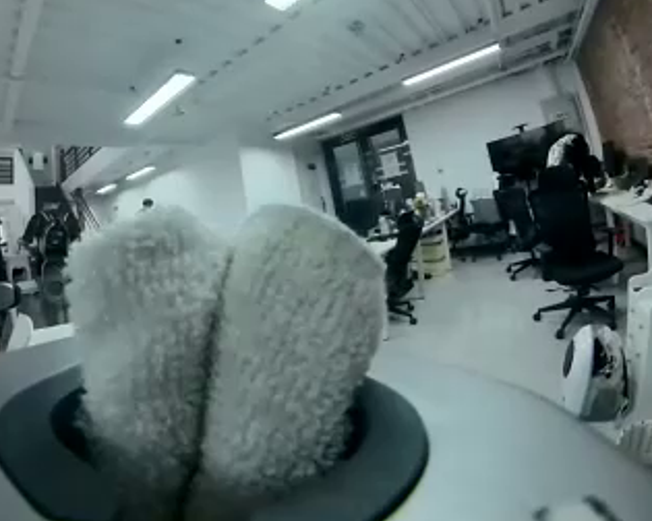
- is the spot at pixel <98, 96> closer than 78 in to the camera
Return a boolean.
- False
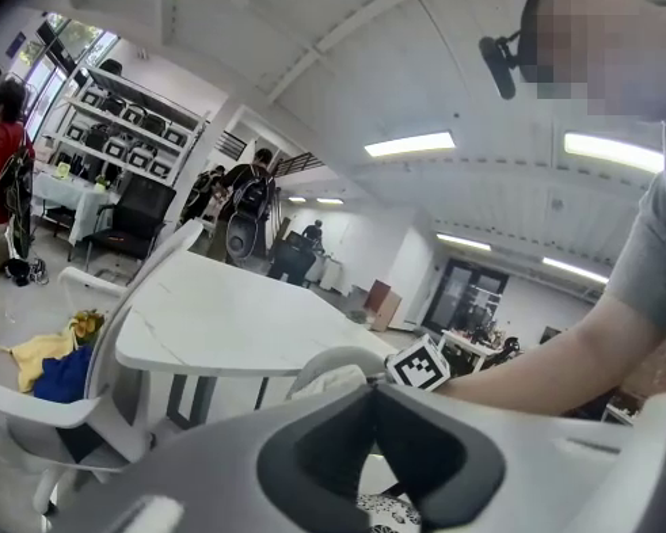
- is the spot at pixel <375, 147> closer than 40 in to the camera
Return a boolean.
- False
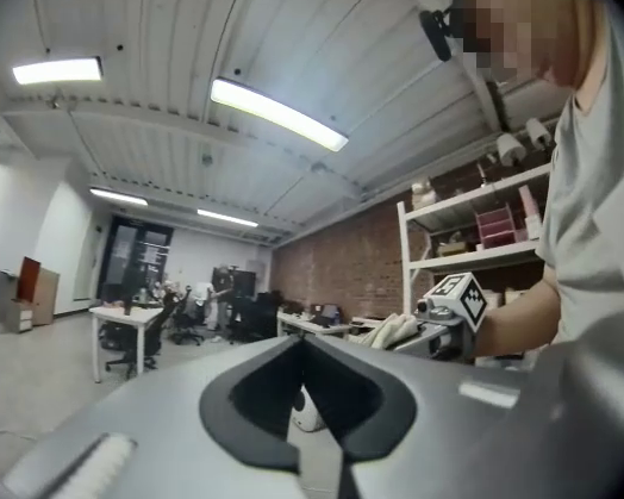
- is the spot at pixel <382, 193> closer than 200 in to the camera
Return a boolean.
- True
